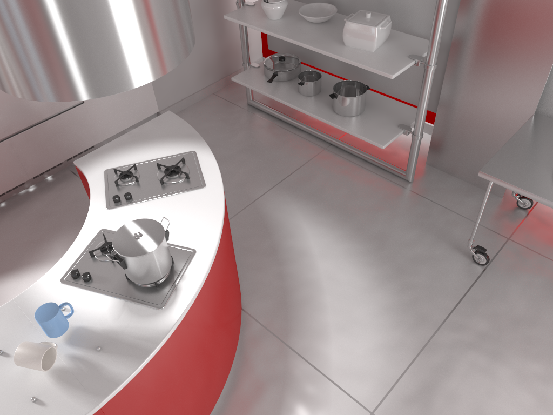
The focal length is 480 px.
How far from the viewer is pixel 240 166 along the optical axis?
147 inches

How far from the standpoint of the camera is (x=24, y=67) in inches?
49.8

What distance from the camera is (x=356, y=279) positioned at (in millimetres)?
2889

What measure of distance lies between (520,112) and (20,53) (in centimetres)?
273

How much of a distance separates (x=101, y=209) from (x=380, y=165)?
85.0 inches

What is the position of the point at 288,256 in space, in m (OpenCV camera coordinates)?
(0.08, 0.31, 3.04)

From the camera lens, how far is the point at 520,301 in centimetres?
272

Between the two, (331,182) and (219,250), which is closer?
(219,250)

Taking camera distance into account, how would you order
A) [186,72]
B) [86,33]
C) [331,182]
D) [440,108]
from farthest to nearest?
1. [186,72]
2. [331,182]
3. [440,108]
4. [86,33]

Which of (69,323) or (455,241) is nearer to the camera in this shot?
(69,323)

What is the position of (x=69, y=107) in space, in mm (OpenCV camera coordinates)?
(-1545, -745, 3582)

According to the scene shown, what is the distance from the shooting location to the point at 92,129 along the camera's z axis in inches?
149

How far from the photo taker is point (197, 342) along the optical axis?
1905 millimetres

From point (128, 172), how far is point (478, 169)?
7.76 ft

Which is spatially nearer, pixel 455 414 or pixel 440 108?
pixel 455 414

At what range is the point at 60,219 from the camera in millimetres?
3395

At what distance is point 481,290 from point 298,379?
120 centimetres

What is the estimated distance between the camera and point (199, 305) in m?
1.84

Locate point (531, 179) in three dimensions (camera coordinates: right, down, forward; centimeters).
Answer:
(130, -14, 245)

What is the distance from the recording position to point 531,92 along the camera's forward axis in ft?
9.20

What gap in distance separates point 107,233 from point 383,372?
1.52 metres

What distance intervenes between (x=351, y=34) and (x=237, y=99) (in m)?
1.67

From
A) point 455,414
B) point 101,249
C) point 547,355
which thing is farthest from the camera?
point 547,355
